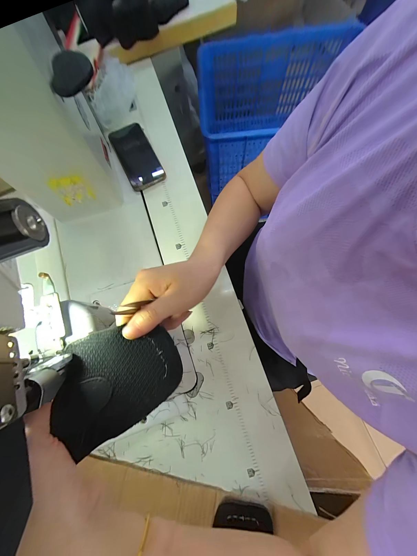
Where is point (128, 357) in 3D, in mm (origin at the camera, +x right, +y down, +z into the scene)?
(-73, 72, 179)

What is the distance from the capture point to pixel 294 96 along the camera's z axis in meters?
0.87

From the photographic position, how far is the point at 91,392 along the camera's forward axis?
0.544 feet

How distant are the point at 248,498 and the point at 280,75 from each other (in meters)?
1.26

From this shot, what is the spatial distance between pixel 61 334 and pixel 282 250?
235 mm

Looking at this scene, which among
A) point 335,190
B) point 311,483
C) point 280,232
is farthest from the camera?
point 311,483

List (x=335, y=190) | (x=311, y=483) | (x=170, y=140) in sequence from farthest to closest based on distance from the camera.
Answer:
(x=170, y=140) → (x=311, y=483) → (x=335, y=190)

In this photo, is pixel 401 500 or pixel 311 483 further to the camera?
pixel 311 483

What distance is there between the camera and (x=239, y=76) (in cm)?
77.6

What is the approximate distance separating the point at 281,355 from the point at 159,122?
2.284 ft

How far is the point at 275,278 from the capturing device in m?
0.24

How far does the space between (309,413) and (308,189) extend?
0.83 meters

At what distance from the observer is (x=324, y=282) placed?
0.20 metres

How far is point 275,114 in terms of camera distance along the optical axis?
948mm

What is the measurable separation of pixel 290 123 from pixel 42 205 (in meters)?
0.40

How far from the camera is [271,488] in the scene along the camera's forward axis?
0.31 metres

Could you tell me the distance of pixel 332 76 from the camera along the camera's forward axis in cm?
17.5

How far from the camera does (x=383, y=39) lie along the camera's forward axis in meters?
0.14

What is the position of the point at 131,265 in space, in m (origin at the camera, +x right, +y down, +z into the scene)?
(-0.152, -0.024, 0.392)

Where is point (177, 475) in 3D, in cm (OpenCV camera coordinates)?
(-5.0, 31.5, 31.5)

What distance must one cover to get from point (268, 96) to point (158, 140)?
1.918 feet

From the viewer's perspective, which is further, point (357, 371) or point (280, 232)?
point (280, 232)

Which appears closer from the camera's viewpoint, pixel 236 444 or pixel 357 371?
pixel 357 371
